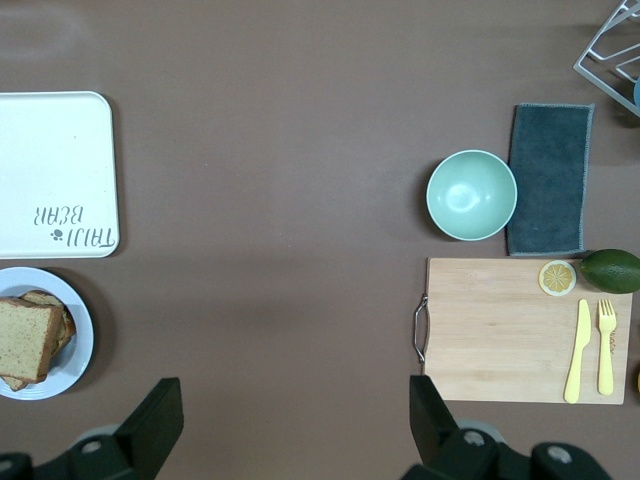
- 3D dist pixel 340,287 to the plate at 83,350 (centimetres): 43
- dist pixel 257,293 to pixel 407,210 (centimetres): 28
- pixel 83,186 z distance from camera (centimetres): 63
